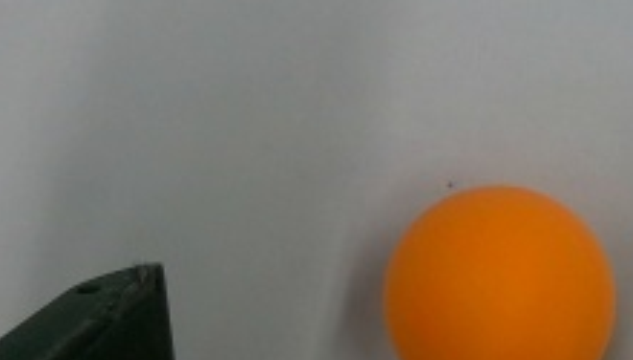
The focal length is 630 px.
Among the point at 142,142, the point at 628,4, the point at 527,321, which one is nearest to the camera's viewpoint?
the point at 527,321

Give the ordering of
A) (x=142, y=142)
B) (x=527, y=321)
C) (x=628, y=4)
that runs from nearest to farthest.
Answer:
(x=527, y=321) < (x=628, y=4) < (x=142, y=142)

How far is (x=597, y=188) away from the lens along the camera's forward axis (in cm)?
13.2

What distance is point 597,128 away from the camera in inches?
5.30

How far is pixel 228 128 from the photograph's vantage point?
0.159 metres

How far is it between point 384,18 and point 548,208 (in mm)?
69

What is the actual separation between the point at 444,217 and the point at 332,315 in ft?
0.154

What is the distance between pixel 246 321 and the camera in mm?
150

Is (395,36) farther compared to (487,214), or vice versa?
(395,36)

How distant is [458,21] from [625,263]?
6.8cm

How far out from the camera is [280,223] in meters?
0.151

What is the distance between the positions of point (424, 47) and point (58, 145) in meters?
0.094

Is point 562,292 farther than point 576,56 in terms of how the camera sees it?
No

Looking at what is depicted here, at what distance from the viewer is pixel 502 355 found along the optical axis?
0.323 feet

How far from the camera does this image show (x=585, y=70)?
13.8cm

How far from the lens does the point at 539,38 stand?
142mm

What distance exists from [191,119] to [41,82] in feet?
0.137

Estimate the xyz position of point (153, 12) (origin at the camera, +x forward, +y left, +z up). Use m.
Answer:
(0.169, 0.039, 0.041)

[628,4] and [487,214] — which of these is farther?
[628,4]

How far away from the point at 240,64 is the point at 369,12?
3.4cm

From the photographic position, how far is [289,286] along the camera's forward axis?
14.8 centimetres

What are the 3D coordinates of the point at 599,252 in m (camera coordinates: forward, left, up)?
(0.104, -0.050, -0.013)

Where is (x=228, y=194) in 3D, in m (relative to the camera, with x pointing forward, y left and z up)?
(0.156, 0.020, -0.004)
